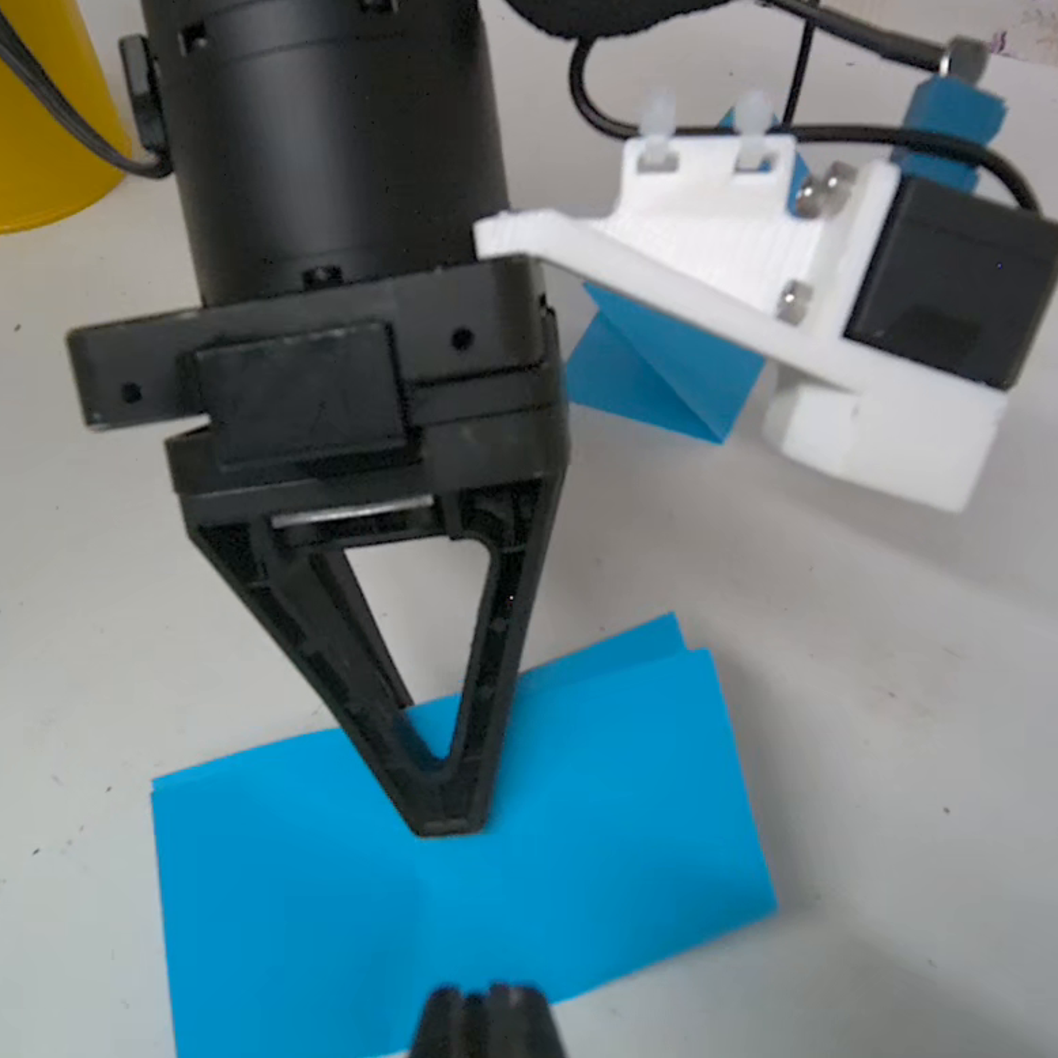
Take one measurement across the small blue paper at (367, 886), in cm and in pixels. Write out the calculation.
Actual span: about 11.9 cm
Endpoints: (166, 950), (739, 768)
Apparent span = sqrt((739 - 166)^2 + (950 - 768)^2) = 601 px
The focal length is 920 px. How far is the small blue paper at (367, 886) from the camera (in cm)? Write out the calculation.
Distance = focal length * actual span / apparent span = 920 * 11.9 / 601 = 18.2 cm
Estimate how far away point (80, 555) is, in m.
0.27
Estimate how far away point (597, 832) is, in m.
0.18
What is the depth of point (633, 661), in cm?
19.3
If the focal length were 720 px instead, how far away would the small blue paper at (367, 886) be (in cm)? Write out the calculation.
Distance = focal length * actual span / apparent span = 720 * 11.9 / 601 = 14.3 cm
